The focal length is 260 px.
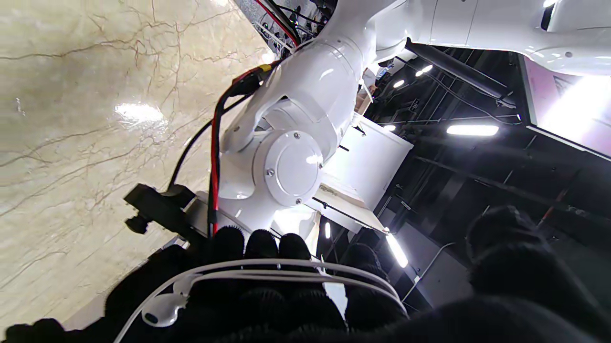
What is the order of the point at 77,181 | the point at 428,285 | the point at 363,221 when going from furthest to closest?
the point at 428,285 → the point at 363,221 → the point at 77,181

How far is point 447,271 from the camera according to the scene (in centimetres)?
297.6

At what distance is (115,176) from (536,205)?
3.690 m

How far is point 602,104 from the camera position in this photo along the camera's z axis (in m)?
0.537

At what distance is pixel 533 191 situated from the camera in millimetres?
2658

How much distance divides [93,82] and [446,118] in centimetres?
545.9

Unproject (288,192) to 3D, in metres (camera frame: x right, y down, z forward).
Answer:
(-0.016, 0.020, 0.243)

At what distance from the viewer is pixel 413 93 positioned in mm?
6148

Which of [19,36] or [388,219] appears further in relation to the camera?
[388,219]

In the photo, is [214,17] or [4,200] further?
[214,17]

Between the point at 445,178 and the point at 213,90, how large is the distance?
4.184 m

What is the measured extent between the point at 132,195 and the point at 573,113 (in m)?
0.802

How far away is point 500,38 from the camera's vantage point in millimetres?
361

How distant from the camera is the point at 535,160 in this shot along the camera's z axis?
2724 millimetres

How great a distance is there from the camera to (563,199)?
7.707ft

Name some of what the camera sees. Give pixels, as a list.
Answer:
- earbud [162, 310]

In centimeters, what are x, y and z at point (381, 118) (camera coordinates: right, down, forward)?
(190.4, -133.7, 654.5)

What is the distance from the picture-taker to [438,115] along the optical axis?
518.1 centimetres
